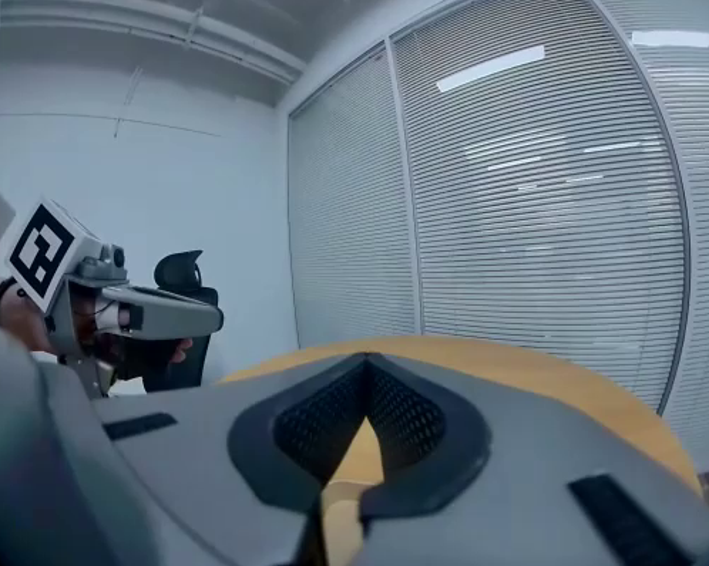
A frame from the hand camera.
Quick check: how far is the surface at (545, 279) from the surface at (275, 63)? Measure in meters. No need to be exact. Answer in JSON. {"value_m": 2.4}
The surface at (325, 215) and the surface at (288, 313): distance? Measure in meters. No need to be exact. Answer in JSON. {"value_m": 0.9}
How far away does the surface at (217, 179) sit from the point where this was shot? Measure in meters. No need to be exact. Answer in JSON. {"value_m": 1.4}
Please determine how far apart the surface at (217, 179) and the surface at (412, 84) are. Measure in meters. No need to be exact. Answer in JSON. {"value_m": 1.5}
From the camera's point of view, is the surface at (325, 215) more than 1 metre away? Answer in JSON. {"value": true}
